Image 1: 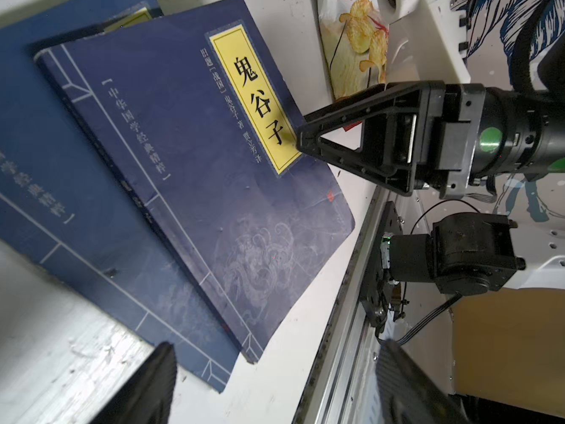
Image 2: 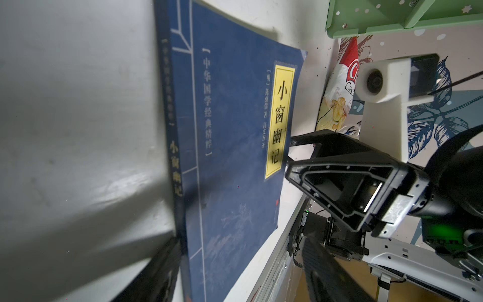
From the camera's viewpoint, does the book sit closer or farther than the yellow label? closer
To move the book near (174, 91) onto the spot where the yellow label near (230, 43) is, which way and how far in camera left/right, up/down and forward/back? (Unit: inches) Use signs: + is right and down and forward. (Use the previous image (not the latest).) (+1.0, -1.5, +1.2)
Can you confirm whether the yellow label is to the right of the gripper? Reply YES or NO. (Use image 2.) YES.
